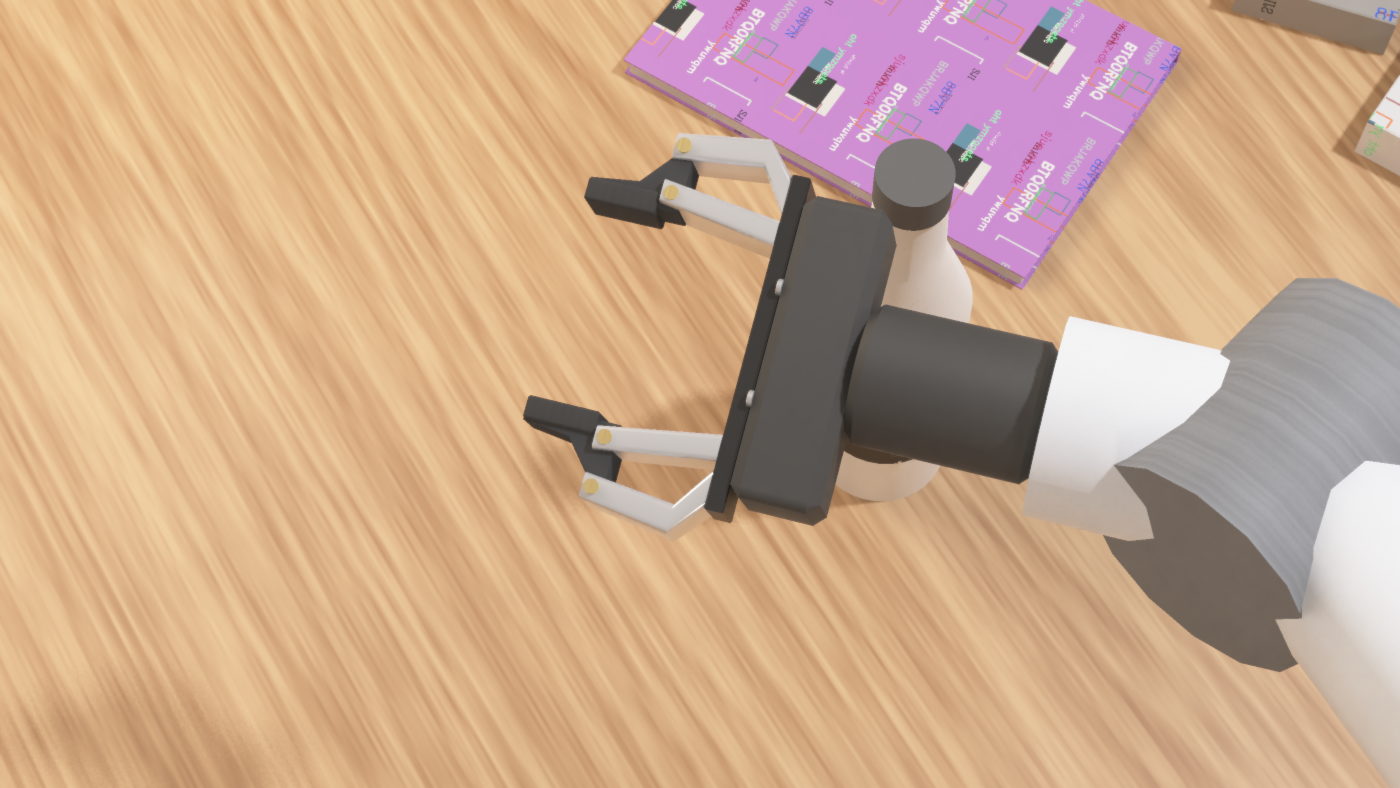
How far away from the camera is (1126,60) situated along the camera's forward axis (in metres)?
1.133

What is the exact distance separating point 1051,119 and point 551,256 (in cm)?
25.3

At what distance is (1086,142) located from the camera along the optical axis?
1112 mm

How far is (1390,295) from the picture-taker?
1085 mm

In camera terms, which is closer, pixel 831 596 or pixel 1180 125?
pixel 831 596

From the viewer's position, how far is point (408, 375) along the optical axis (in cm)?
107.2

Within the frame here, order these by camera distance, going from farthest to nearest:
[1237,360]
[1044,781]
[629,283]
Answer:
[629,283] → [1044,781] → [1237,360]

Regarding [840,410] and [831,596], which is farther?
[831,596]

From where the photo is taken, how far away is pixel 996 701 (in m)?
0.996

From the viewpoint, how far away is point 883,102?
1.124 m

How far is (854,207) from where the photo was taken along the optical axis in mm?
667

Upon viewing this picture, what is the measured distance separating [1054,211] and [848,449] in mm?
178

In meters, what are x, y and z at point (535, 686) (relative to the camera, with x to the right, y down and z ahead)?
(-0.072, 0.128, 1.002)

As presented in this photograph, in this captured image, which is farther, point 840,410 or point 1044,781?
point 1044,781

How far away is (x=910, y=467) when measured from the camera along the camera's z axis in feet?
3.322

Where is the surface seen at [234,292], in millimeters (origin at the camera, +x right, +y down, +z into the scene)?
(-222, -49, 1094)

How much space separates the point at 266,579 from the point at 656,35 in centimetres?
33.5

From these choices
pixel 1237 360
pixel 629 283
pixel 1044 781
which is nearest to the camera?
pixel 1237 360

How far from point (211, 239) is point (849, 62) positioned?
12.77 inches

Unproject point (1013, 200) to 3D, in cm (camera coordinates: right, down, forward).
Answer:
(15.0, -9.3, 109.7)

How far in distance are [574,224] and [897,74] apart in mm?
177

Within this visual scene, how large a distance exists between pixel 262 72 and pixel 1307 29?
0.526 meters

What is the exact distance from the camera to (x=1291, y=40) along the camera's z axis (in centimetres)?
115.1
